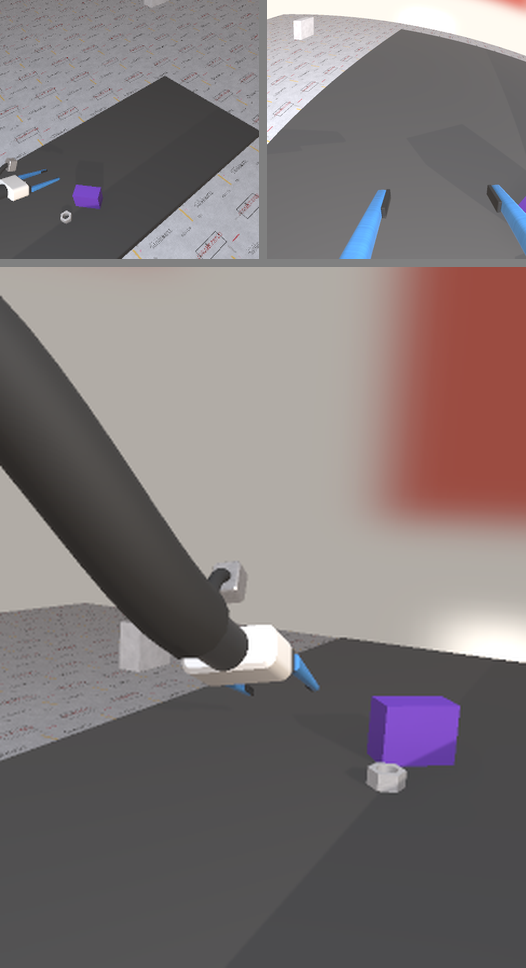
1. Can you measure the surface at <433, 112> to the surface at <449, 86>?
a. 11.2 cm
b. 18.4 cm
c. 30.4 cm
a
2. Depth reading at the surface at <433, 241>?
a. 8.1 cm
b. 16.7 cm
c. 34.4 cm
b
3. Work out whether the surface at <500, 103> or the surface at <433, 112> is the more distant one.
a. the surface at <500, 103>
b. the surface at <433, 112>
a
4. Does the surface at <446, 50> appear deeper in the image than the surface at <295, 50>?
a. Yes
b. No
b
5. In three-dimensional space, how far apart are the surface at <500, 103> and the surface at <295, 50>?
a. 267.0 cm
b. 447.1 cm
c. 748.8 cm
a
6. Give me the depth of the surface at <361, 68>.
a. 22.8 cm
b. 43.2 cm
b
